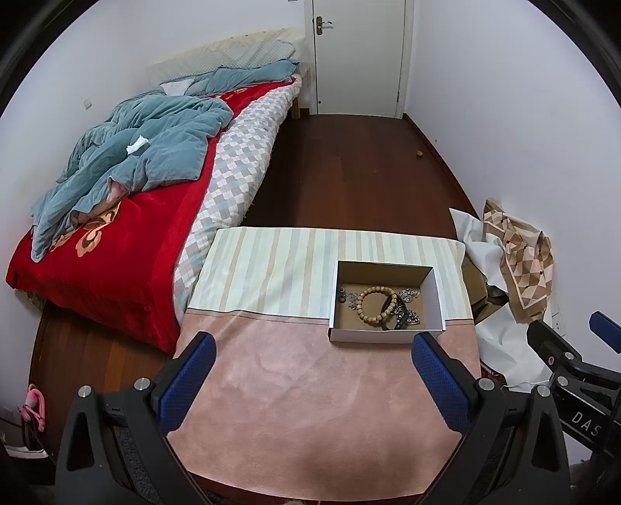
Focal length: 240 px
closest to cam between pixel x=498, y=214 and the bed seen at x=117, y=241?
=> the bed seen at x=117, y=241
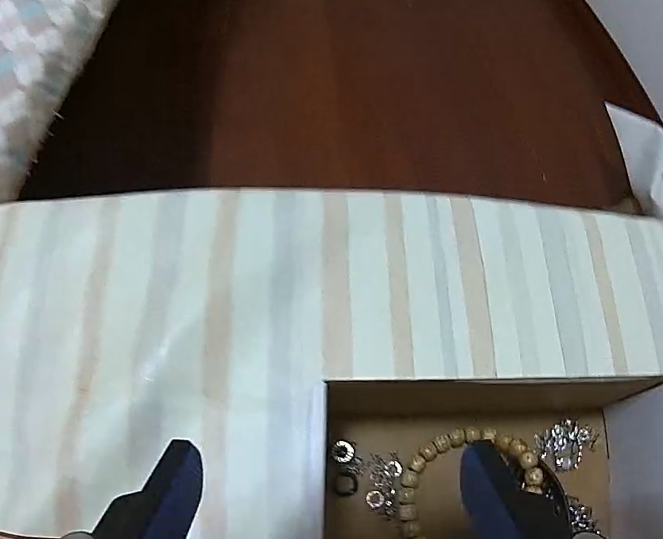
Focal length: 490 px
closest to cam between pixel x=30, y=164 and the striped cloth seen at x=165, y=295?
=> the striped cloth seen at x=165, y=295
